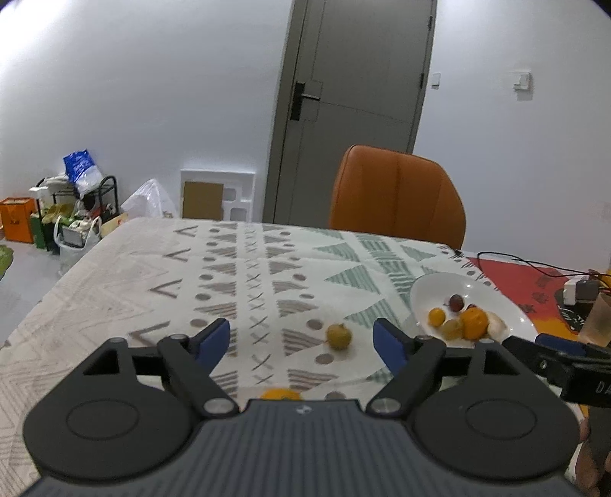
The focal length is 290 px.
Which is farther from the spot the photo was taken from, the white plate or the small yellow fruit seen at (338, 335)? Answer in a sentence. I think the white plate.
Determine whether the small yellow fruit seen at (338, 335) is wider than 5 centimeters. no
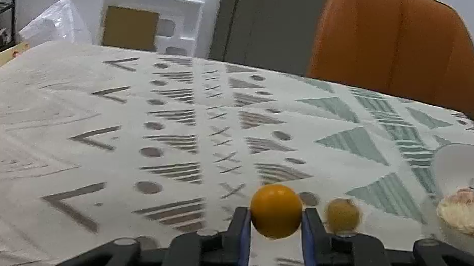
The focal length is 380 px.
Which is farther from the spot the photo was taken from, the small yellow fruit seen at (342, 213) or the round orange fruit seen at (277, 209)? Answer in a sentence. I think the small yellow fruit.
